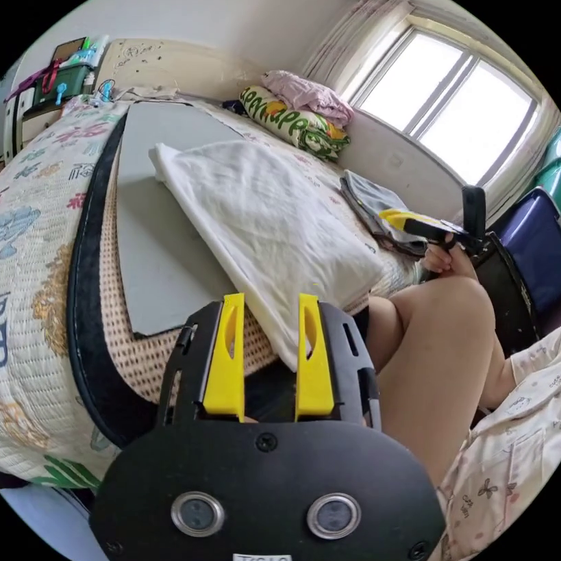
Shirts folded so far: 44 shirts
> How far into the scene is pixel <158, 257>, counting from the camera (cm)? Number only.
22.8
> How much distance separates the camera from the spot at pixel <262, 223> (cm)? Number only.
29.4
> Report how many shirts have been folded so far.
44 shirts
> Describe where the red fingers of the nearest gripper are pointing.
The nearest gripper's fingers are yellow, not red, and they point ahead toward the bed.
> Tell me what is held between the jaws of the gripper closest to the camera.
Nothing appears to be held between its jaws.
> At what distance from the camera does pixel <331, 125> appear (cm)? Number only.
146.0
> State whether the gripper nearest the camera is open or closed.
Open
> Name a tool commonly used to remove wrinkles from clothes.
An iron
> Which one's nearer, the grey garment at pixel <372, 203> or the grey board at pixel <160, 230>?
grey board
